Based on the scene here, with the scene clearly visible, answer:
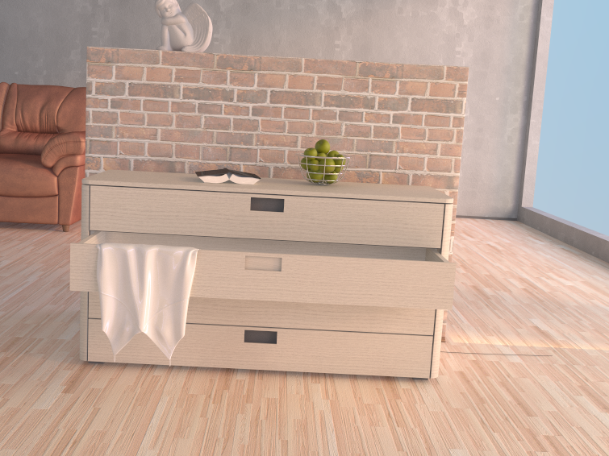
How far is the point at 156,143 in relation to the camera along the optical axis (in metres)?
2.66

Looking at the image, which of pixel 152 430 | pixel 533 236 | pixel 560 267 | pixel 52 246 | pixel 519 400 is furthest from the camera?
pixel 533 236

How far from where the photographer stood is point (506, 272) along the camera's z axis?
4.20 metres

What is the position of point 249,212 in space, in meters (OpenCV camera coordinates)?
(-0.17, -0.05, 2.25)

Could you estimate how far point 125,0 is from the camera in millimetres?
6068

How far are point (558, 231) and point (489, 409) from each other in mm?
3649

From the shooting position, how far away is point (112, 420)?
1940 millimetres

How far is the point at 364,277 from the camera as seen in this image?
2.08 metres

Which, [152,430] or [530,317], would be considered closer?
[152,430]

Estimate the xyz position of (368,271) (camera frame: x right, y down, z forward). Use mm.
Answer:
(184, 125, 2082)

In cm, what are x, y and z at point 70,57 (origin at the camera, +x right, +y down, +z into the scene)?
(-203, -148, 613)

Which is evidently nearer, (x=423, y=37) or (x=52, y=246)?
(x=52, y=246)

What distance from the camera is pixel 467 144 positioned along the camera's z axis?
6.36 metres

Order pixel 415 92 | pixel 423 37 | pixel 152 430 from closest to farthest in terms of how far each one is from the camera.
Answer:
pixel 152 430 < pixel 415 92 < pixel 423 37

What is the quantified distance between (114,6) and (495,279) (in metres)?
4.05

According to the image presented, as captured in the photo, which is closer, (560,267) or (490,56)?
(560,267)

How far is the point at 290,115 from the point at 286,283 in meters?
0.82

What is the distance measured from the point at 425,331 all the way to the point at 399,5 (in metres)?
4.45

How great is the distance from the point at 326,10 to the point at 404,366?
4.44m

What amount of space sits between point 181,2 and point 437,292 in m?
4.74

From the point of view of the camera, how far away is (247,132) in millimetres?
2665

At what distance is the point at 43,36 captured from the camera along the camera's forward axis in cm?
609

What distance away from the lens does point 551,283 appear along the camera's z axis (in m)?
3.97
